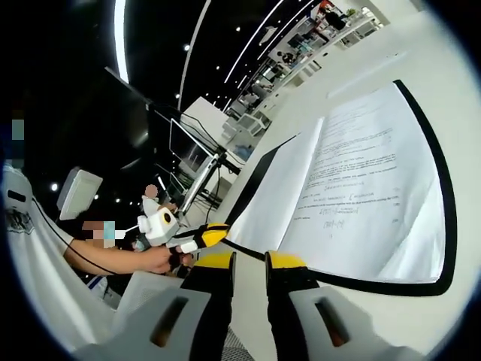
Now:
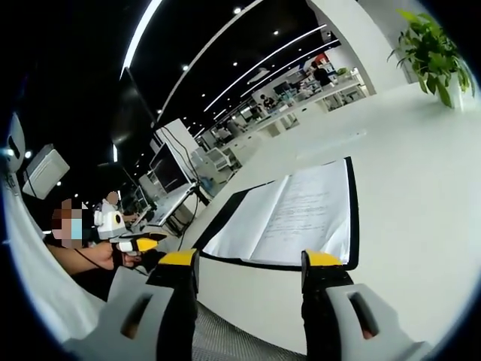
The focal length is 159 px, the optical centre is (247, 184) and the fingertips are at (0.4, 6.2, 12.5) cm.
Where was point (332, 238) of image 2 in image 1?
[417, 225]
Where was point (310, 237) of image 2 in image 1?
[374, 220]
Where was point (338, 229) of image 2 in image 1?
[425, 205]
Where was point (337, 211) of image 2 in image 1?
[418, 164]
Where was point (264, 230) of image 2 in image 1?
[296, 205]
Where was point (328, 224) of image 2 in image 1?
[406, 192]
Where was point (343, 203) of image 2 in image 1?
[422, 147]
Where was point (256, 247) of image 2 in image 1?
[285, 235]
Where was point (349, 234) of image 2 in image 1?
[444, 218]
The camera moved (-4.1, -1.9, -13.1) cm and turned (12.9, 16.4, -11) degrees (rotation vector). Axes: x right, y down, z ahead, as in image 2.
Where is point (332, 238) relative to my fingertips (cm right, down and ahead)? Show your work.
In image 1: (417, 225)
Lens distortion: too large to triangulate
Depth ≈ 20.7 cm
Right of the camera ≈ 13.0 cm
Down from the camera ≈ 8.3 cm
From the fingertips = (right, down, depth) - fingertips = (13.0, 8.3, 20.7) - (0.4, 6.2, 12.5) = (12.6, 2.1, 8.2) cm
Between the fingers? no
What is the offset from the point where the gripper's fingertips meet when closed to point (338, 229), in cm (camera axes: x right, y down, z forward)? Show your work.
In image 1: (425, 205)
Lens distortion: too large to triangulate
Depth ≈ 21.2 cm
Right of the camera ≈ 14.3 cm
Down from the camera ≈ 7.1 cm
From the fingertips = (right, down, depth) - fingertips = (14.3, 7.1, 21.2) - (0.4, 6.2, 12.5) = (13.9, 0.9, 8.7) cm
Between the fingers? no
